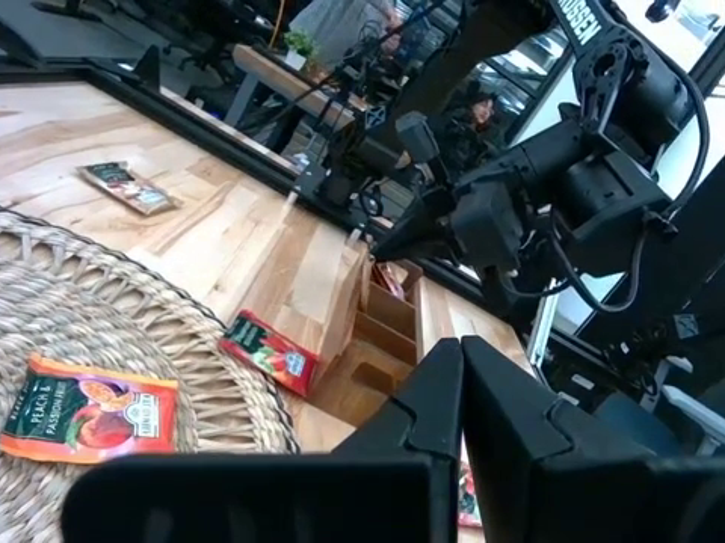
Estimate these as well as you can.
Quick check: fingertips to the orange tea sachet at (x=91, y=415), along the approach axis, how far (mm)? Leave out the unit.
110
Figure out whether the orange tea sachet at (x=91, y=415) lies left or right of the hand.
left
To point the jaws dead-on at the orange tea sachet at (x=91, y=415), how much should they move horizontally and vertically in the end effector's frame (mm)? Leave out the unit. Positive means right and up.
(-177, -96)
